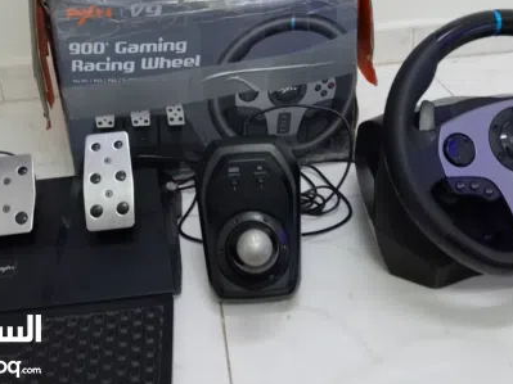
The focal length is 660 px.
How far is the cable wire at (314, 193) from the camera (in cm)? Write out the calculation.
Edges: (176, 183), (344, 182)
Real size: about 23.5 cm
Size in pixels = sqrt((344 - 176)^2 + (183 - 182)^2) = 168 px
Distance = focal length * real size / size in pixels = 660 * 23.5 / 168 = 92.3 cm
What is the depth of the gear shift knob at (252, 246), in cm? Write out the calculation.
Edges: (255, 227), (255, 271)
Real size: about 4.8 cm
Size in pixels = 271 - 227 = 44 px
Distance = focal length * real size / size in pixels = 660 * 4.8 / 44 = 72.0 cm
